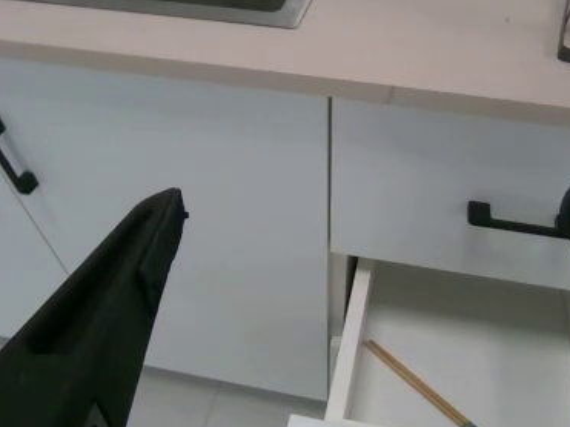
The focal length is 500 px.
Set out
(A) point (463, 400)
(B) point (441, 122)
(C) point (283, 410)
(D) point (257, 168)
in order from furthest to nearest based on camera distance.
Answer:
1. (C) point (283, 410)
2. (A) point (463, 400)
3. (D) point (257, 168)
4. (B) point (441, 122)

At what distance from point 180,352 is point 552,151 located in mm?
620

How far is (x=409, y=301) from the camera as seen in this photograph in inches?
25.96

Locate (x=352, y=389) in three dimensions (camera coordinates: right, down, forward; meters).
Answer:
(0.074, 0.192, 0.534)

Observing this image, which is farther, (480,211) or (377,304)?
(377,304)

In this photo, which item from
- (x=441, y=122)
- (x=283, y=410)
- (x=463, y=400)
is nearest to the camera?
(x=441, y=122)

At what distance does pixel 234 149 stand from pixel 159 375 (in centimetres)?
66.5

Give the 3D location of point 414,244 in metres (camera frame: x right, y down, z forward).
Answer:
(0.128, 0.031, 0.482)

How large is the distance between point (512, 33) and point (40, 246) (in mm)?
591

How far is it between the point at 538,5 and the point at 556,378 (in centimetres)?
43.4

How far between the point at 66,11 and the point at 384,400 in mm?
519

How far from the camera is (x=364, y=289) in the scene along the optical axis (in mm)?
535

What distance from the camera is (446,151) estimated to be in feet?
1.30

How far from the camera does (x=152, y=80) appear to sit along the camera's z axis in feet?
1.40

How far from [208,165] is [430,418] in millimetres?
392

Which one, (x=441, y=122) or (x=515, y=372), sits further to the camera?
(x=515, y=372)

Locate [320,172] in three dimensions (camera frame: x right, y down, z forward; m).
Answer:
(0.033, -0.036, 0.449)

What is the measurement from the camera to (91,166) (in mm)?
525

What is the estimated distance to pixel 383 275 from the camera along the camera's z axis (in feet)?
2.27

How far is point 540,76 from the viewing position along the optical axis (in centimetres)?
35.6

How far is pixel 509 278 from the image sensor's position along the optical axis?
0.48m

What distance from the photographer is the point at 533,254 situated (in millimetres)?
446
